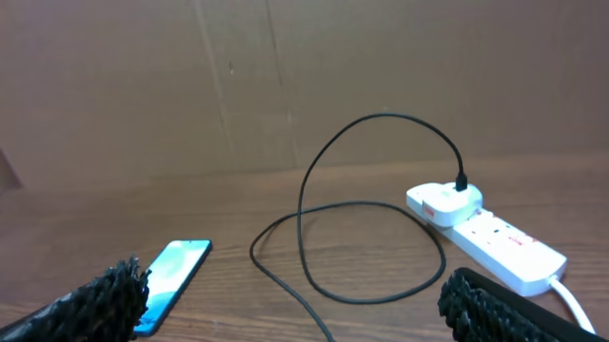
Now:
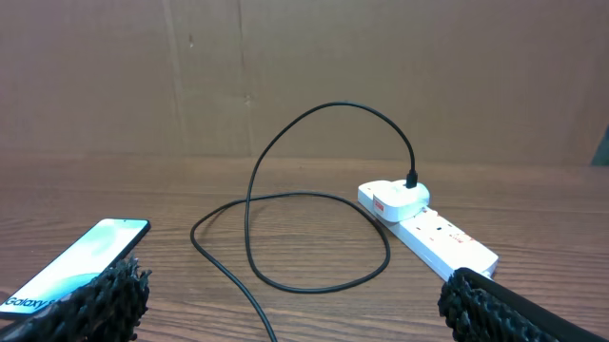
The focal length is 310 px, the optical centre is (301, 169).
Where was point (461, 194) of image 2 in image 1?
[520, 190]
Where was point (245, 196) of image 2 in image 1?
[296, 209]
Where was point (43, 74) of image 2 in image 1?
[110, 115]
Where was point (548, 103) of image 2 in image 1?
out of view
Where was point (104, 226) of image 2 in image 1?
[173, 248]
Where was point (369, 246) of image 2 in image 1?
[423, 253]
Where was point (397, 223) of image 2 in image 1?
[450, 228]
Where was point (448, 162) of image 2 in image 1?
[502, 156]
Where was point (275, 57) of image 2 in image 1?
[311, 72]
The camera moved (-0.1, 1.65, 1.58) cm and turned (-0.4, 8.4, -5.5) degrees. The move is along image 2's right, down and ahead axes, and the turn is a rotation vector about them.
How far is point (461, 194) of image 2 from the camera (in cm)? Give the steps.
Match in image 1: (520, 190)
Lens distortion: small
With the camera's turn undone = (520, 190) rotated by (0.4, -8.4, 5.5) degrees = (455, 203)
Parallax in y = 203 - 194 = 9 px, too small to triangulate
Depth by eye ~ 49.2 cm
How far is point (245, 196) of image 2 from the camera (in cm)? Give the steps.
Match in image 1: (296, 209)
Lens distortion: small
With the camera's turn undone = (296, 209) rotated by (0.4, -8.4, 5.5) degrees = (246, 204)
Parallax in y = 204 - 196 = 8 px, too small to triangulate
Depth by eye ~ 50.4 cm
